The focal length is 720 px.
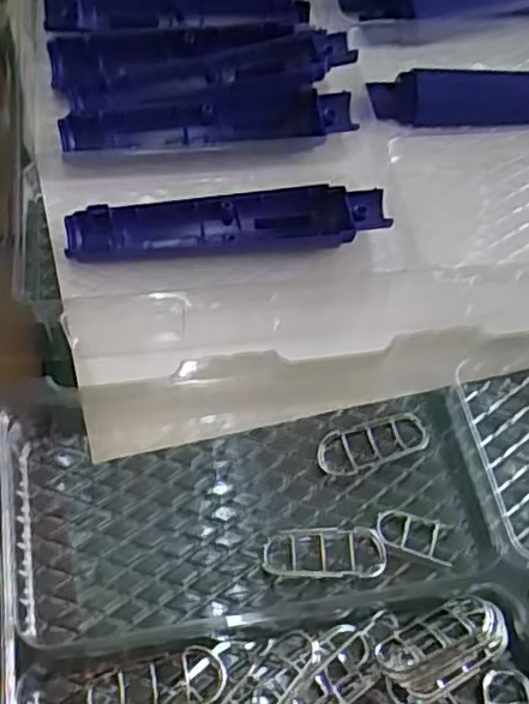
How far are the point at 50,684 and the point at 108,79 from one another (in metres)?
0.338

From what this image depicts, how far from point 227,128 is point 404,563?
26.9cm

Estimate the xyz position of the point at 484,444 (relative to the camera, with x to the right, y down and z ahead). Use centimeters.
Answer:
(10.4, 4.4, 33.8)

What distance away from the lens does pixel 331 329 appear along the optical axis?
372 millimetres

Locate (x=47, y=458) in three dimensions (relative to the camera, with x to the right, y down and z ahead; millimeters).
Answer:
(-97, 48, 319)

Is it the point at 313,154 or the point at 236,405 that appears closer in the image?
the point at 236,405

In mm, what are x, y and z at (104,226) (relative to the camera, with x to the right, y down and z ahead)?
(-83, -64, 382)

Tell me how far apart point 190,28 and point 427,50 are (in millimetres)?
160

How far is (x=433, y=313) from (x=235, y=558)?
0.163m

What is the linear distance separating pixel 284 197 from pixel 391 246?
0.210 feet

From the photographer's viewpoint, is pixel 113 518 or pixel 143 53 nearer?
pixel 113 518

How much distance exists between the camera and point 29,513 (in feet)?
1.000

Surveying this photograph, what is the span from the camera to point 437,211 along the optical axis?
1.374 ft

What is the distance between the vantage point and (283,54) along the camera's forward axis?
1.491 feet

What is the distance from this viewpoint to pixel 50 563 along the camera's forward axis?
0.965ft

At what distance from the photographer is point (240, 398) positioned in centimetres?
33.6

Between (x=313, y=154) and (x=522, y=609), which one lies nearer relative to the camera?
(x=522, y=609)

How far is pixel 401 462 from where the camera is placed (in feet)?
1.083

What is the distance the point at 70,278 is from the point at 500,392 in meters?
0.228

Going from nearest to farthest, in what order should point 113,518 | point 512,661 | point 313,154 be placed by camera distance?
point 512,661
point 113,518
point 313,154

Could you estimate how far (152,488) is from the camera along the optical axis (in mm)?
316

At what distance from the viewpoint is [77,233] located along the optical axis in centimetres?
38.0

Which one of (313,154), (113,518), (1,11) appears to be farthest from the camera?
(1,11)
